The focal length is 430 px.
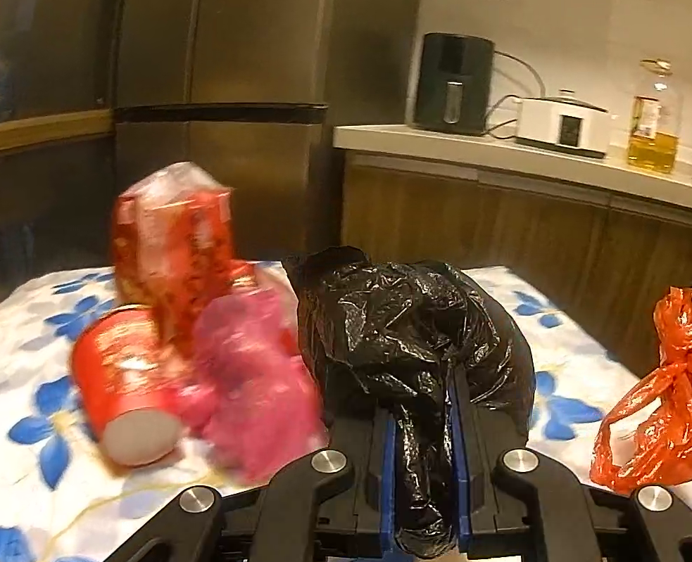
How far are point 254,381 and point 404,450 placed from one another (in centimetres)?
15.1

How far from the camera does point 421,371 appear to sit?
9.9 centimetres

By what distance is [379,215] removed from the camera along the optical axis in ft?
3.338

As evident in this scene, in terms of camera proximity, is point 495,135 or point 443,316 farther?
point 495,135

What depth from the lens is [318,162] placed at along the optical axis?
3.088 ft

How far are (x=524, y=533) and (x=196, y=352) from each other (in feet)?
0.744

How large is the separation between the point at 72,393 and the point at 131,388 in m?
0.107

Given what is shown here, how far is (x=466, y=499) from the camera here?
0.068 meters

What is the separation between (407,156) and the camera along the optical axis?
942mm

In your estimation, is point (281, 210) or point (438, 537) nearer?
point (438, 537)

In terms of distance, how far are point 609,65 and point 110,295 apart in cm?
147.2

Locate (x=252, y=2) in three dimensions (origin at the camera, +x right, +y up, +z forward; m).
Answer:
(-0.237, 0.614, 0.817)

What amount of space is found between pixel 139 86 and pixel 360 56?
0.616 meters

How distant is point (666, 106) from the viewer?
90.7cm

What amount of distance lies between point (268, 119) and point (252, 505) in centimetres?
93.0

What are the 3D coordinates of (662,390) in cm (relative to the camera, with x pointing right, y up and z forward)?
(14.9, -5.4, 16.3)

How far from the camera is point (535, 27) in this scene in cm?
115.6

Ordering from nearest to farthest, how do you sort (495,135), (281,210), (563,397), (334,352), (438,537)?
(438,537) < (334,352) < (563,397) < (281,210) < (495,135)

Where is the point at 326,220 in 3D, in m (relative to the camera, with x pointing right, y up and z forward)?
(-0.048, 0.142, 1.024)

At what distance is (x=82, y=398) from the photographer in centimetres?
23.3

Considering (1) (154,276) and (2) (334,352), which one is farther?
(1) (154,276)

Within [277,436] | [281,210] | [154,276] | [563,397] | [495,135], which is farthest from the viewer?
[495,135]

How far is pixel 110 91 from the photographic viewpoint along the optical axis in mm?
1134
